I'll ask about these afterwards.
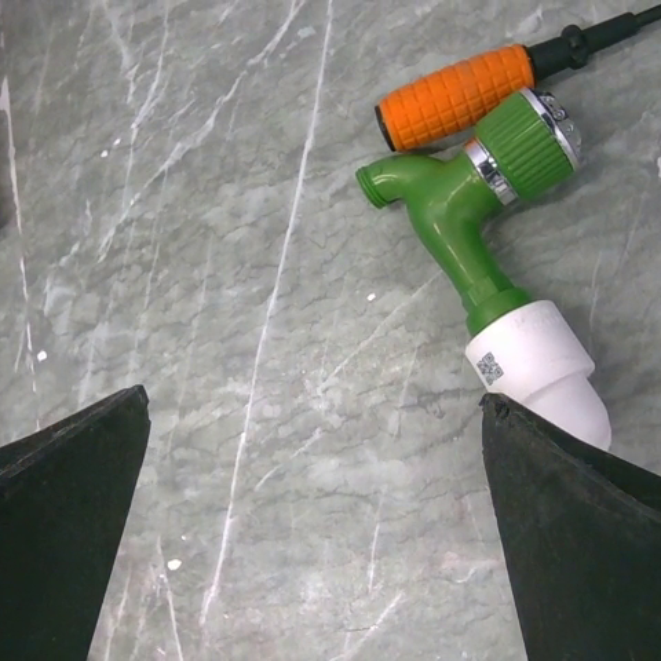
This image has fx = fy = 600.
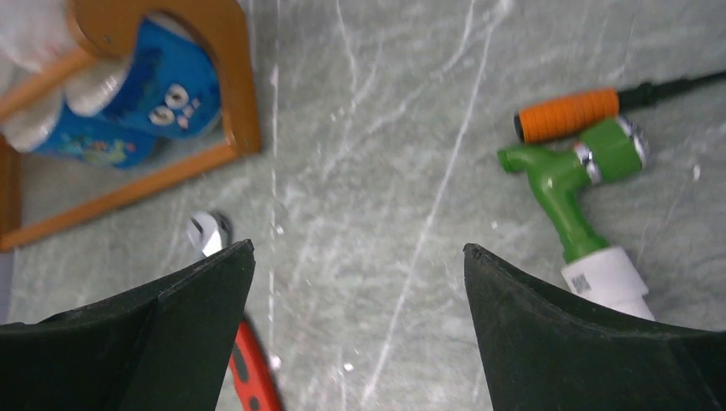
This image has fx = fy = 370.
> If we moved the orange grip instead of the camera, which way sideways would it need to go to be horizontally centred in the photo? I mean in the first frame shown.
Left.
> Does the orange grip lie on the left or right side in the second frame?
Right.
